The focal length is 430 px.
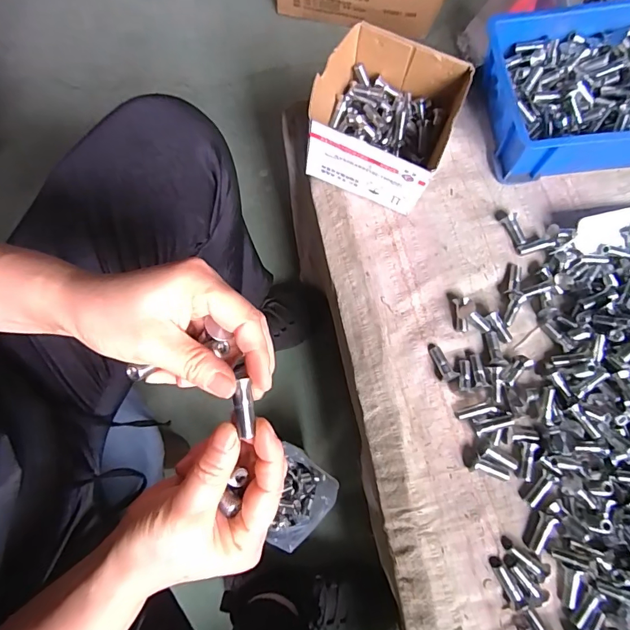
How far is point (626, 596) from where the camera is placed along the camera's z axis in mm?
368

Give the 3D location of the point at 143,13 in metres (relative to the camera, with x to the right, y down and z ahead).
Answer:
(-0.390, -0.685, 0.967)

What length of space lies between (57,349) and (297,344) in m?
0.389

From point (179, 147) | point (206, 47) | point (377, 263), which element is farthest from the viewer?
point (206, 47)

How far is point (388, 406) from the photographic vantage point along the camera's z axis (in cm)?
41.5

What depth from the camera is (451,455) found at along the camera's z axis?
0.408 metres

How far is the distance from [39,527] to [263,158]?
28.42 inches

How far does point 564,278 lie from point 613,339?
79mm

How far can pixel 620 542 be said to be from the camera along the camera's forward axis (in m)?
0.372

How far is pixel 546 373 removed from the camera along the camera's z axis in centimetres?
43.3

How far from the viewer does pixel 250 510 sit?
23.8 centimetres

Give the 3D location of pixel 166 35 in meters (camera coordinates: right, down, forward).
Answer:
(-0.331, -0.625, 0.950)

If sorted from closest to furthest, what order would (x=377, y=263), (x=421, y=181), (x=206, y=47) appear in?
(x=421, y=181), (x=377, y=263), (x=206, y=47)

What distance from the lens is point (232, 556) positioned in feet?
0.767

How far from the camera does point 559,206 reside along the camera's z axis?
0.495 metres

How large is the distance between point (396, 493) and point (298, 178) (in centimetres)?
41.7

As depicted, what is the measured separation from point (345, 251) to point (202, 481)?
299mm

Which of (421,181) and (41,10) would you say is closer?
(421,181)

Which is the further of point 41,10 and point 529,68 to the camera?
point 41,10

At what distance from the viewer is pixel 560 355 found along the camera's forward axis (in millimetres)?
434

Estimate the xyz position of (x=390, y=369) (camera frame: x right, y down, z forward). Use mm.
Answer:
(75, 54, 421)

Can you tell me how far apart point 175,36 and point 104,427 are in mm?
900
